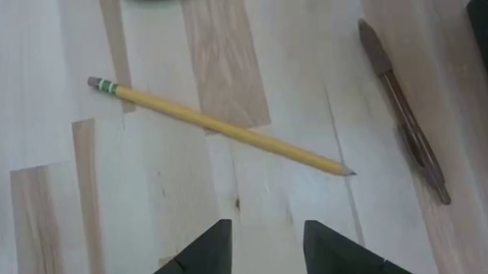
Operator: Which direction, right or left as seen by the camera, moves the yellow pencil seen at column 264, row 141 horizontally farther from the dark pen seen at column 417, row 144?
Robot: left
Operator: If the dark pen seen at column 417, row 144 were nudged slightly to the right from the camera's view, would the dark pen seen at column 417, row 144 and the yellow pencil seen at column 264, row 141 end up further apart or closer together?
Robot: further apart
